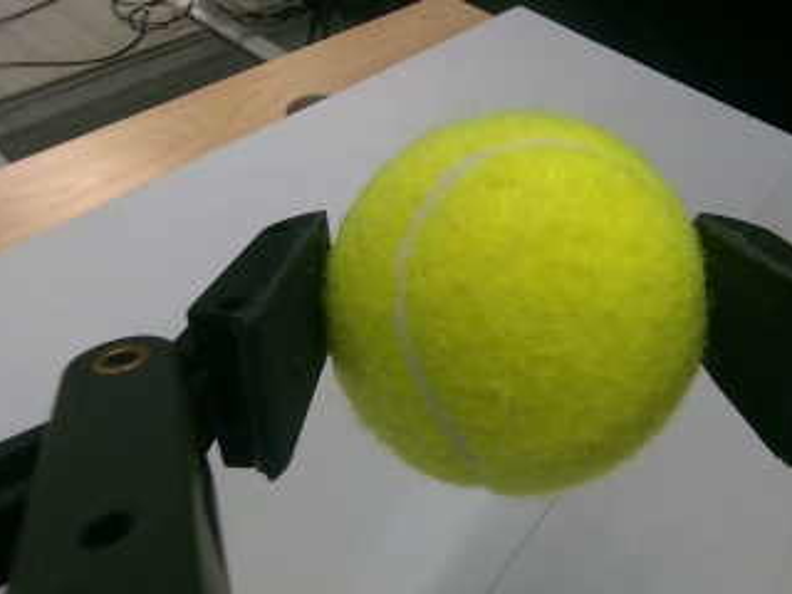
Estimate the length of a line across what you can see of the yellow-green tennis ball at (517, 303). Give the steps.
Physical size ≈ 6.6 cm
Opposite edges: (327, 303), (704, 303)
Size in the image = 704 - 327 = 377 px
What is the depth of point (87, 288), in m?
0.275
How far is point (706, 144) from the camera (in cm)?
43.1
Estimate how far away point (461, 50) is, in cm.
47.6
